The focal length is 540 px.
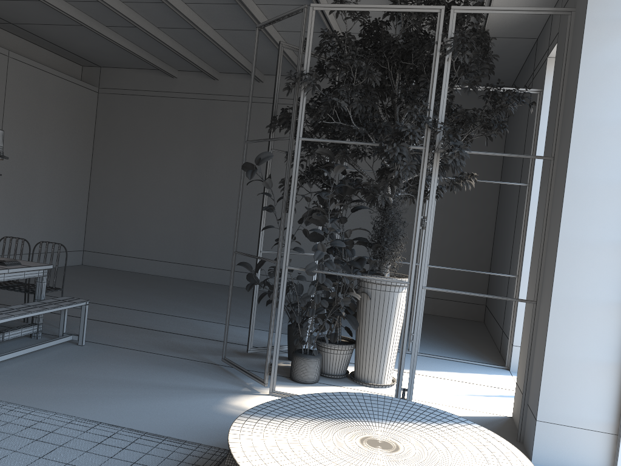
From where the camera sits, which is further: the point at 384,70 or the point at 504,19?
the point at 504,19

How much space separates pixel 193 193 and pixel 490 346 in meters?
6.56

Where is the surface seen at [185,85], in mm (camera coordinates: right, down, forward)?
(-2613, -3068, 11220)

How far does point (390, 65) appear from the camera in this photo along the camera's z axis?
5109 mm

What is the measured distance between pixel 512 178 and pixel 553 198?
4.34m

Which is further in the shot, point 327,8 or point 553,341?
point 327,8

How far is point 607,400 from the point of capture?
12.3ft

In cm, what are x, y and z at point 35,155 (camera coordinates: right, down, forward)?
(-516, -145, 1009)

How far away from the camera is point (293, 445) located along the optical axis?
2.88 metres

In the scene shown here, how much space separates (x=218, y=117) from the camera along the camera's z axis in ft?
36.3

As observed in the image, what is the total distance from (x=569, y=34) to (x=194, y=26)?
5.48 metres

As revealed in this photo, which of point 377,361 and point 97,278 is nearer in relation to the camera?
point 377,361

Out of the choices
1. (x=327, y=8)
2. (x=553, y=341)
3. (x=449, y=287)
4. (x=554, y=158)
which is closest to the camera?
(x=553, y=341)

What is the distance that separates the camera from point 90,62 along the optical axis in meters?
11.4

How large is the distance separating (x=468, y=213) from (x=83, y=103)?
8132 mm

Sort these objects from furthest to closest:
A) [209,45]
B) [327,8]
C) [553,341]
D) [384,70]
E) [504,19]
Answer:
[209,45] > [504,19] > [384,70] > [327,8] > [553,341]

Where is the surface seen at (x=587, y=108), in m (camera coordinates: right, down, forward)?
(1.95, -0.88, 3.78)

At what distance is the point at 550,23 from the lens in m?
6.44

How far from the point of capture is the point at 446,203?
10.0m

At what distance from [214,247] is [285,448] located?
8.52 metres

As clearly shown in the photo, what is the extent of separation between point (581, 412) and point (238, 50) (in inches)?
306

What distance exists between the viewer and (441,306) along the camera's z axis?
10.1 meters

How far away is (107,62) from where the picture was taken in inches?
440
